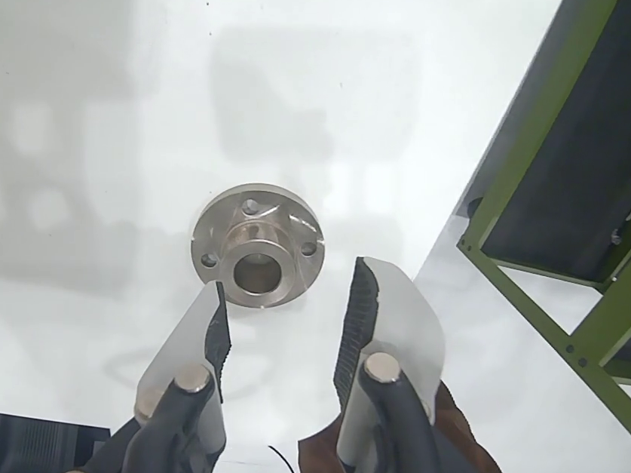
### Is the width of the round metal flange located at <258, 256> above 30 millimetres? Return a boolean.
true

